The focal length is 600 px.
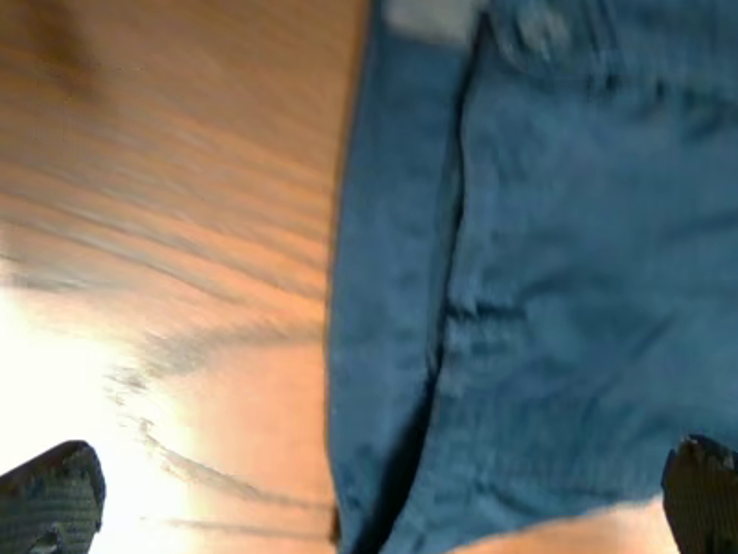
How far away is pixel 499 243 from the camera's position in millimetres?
229

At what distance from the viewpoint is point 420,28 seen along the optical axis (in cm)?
18.9

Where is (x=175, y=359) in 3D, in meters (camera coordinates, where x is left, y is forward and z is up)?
(0.060, 0.188, -0.026)

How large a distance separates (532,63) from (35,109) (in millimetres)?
157

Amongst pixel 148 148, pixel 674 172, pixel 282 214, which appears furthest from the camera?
pixel 674 172

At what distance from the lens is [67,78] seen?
0.151 metres

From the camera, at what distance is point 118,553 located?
19.9 centimetres

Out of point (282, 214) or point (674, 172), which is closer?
point (282, 214)

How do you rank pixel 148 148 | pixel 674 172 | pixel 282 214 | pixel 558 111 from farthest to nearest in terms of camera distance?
pixel 674 172 > pixel 558 111 > pixel 282 214 > pixel 148 148

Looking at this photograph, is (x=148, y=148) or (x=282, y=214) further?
(x=282, y=214)

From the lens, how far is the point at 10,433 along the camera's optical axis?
0.172m

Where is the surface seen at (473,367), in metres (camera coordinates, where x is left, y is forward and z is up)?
(-0.042, 0.239, -0.036)

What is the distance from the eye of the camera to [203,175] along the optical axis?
0.174 meters

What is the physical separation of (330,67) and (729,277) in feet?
0.774

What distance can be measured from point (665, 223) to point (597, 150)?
58mm

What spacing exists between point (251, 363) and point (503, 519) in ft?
0.507

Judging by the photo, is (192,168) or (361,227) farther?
(361,227)

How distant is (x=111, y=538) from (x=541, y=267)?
0.182 metres

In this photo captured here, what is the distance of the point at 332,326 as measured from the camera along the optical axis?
208 mm

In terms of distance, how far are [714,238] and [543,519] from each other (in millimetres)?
161

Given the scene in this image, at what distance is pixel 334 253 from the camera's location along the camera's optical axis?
0.200 m

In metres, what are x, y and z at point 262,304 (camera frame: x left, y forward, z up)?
(0.034, 0.195, -0.009)

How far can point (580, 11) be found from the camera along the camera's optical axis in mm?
208
